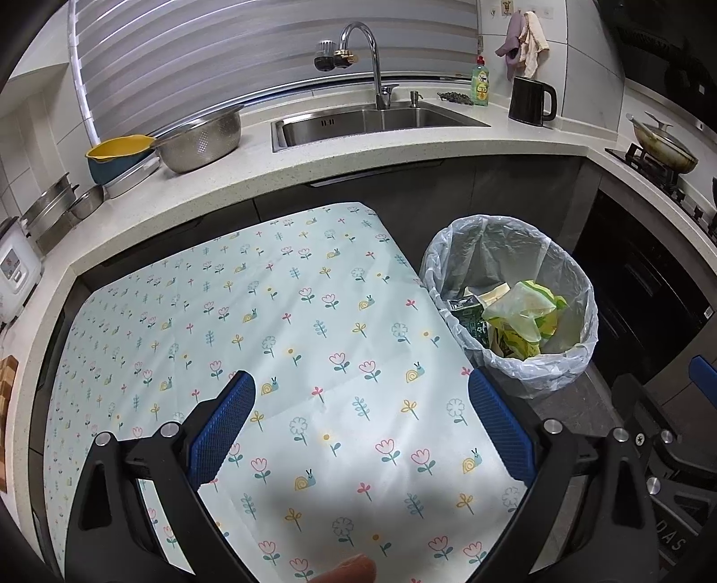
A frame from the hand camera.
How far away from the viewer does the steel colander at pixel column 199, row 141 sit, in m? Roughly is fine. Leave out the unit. 0.50
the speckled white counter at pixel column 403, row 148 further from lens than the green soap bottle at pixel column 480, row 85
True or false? False.
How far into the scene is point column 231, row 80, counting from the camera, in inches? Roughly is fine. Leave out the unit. 27
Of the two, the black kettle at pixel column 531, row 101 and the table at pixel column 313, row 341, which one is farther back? black kettle
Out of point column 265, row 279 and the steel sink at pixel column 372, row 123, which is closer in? point column 265, row 279
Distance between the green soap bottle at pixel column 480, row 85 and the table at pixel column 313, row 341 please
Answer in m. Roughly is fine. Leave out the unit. 1.12
